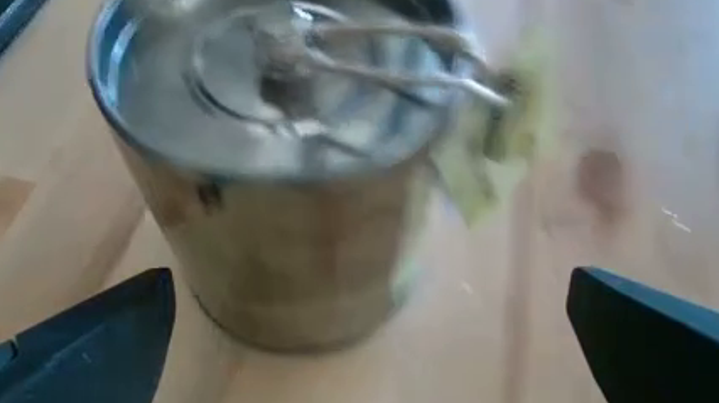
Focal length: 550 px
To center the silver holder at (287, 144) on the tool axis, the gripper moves 19 millimeters left and 29 millimeters up.
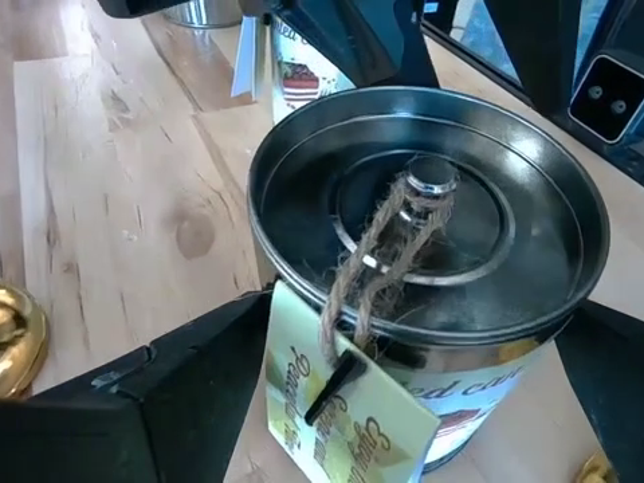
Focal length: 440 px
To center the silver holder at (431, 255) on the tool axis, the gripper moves 2 millimeters right and 22 millimeters up.
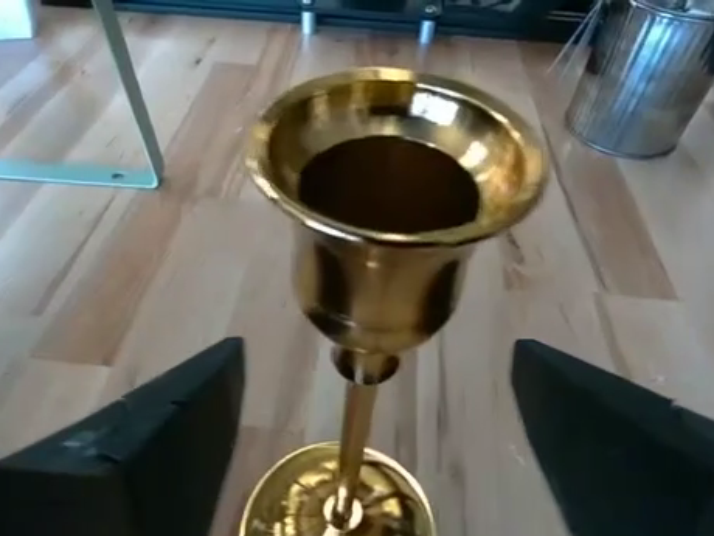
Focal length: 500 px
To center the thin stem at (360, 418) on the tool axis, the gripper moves 5 millimeters left and 6 millimeters down.
